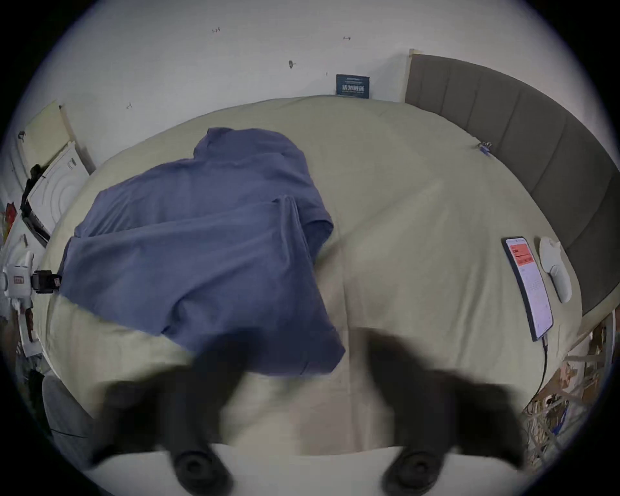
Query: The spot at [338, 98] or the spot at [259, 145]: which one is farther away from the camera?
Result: spot at [338, 98]
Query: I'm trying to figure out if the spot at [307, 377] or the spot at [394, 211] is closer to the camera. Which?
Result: spot at [307, 377]
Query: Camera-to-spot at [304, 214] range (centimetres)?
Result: 22.1
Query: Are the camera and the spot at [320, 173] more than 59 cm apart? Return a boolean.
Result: false
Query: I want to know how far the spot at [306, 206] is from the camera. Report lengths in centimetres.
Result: 22.8
